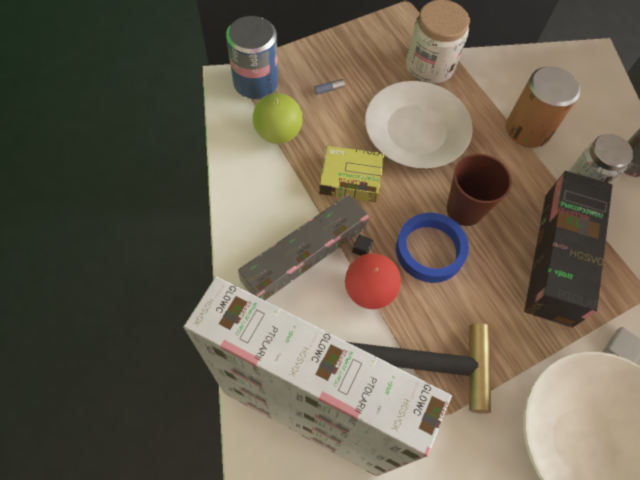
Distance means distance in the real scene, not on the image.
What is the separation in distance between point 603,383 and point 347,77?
0.598 m

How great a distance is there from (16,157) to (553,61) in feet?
5.683

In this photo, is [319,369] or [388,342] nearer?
[319,369]

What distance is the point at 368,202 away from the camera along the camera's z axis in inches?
32.86

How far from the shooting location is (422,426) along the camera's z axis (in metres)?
0.422

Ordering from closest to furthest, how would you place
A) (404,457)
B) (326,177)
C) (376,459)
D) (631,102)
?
1. (404,457)
2. (376,459)
3. (326,177)
4. (631,102)

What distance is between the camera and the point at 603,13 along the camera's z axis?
234.1 cm

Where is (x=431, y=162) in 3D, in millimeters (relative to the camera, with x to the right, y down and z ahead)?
(170, -118, 851)

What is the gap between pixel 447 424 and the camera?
2.306 ft

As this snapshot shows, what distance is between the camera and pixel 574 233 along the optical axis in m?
0.745

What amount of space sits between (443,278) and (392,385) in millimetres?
361

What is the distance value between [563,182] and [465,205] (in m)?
0.146

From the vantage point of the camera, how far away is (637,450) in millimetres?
687

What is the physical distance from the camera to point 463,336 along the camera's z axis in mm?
750

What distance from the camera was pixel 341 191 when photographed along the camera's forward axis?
2.692ft

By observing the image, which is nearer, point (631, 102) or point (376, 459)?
point (376, 459)

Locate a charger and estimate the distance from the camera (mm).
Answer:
(624, 345), 738 mm

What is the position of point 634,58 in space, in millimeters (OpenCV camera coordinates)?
(1260, -727, 2237)
